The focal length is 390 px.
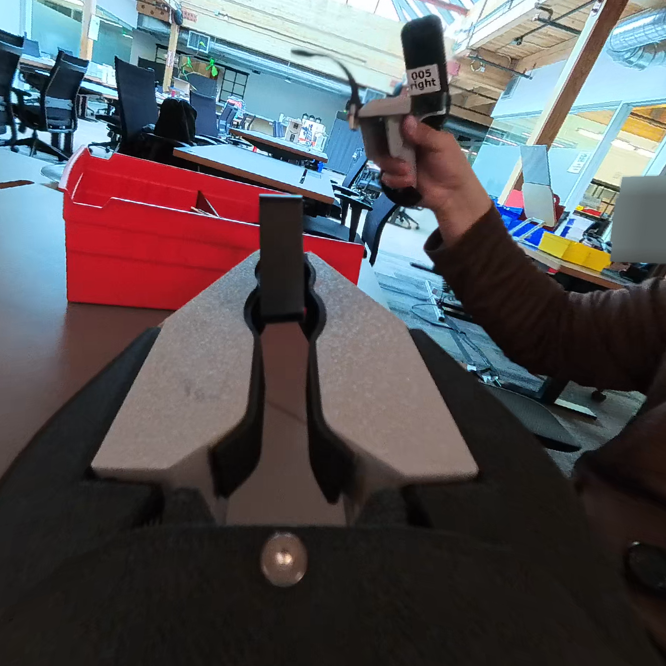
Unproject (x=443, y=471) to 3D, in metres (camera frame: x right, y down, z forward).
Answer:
(0.018, 0.022, 0.070)

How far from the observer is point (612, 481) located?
0.401 meters

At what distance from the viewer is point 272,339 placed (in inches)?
15.03

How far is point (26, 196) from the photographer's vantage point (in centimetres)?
47.7

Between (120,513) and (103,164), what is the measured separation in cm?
48.7

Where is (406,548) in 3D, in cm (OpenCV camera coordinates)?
(0.9, 2.8, 5.6)

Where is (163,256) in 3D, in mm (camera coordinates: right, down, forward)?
(-150, -68, 318)

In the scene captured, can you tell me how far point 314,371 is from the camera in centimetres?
8.5

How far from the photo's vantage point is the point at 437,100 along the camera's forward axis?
0.397m

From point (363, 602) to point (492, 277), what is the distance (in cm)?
48.2

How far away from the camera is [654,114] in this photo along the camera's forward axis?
4.573 m

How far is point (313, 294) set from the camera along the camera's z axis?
0.106 meters

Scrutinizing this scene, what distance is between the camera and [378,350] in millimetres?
91

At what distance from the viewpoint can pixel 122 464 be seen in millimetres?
64
